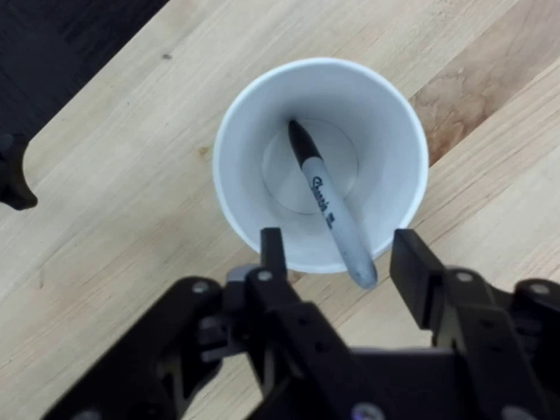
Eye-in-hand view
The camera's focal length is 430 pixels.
Need depth of point 21,266 from the camera. Measure in cm. Roughly is fine. Return JSON.
Answer: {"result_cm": 30}
Which is the more distant of point 153,42 and point 5,116? Return JSON.
Answer: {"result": "point 5,116"}
Depth to point 76,150, please. Measure in cm. Roughly is fine. Return JSON.
Answer: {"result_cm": 29}
distance from camera to point 552,250 (cm)? Roughly is fine. Return JSON.
Answer: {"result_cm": 29}
Would you say point 153,170 sits under 10 centimeters away from the camera? Return JSON.
Answer: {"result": false}
Estimate the distance between the camera and point 344,58. Measure in cm. Roughly is fine. Return JSON.
Answer: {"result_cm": 28}
Measure how far point 153,42 and point 5,116 are from each other. Measure in cm. Roughly is fine. Return JSON.
Answer: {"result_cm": 114}
